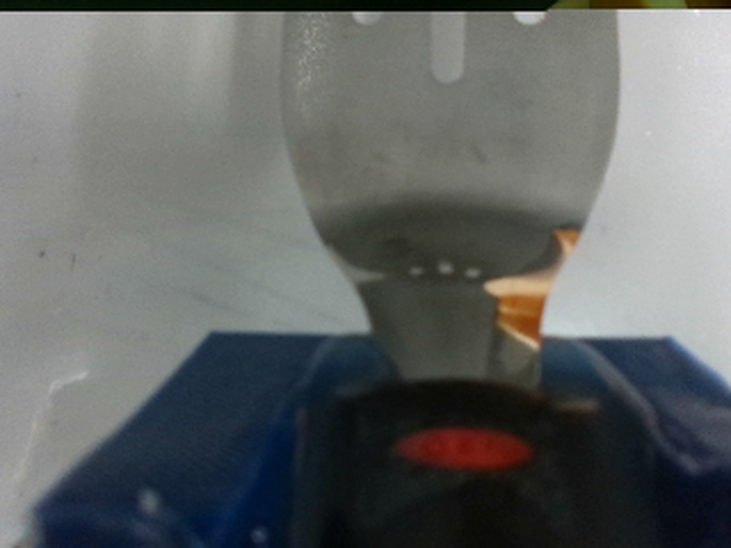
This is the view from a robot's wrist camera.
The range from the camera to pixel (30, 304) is 0.347 meters.
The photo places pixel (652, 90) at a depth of 0.353 meters.
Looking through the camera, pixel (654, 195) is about 0.351 meters away.
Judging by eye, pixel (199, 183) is 0.346 meters from the camera.
